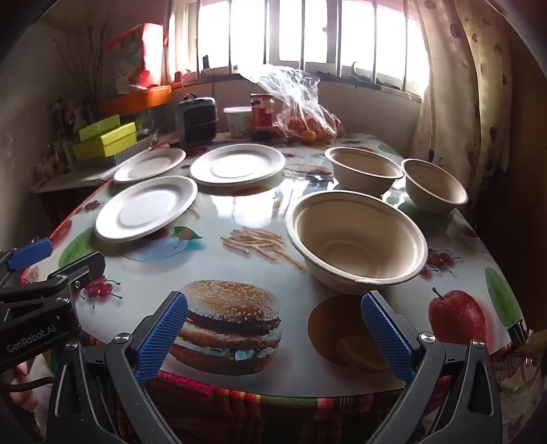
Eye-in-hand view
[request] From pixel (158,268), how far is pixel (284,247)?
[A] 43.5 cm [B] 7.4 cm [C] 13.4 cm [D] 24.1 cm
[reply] C
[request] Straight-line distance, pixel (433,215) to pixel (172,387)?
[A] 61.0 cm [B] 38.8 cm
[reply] B
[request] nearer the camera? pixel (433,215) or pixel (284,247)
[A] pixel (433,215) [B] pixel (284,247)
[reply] B
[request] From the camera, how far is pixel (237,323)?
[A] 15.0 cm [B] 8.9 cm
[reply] A
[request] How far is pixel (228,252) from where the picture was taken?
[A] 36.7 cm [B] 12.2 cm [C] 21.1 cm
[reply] C
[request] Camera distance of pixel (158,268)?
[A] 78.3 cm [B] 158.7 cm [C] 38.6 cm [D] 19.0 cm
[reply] D
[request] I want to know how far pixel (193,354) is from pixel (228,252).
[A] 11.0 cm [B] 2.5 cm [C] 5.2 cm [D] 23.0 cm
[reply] A
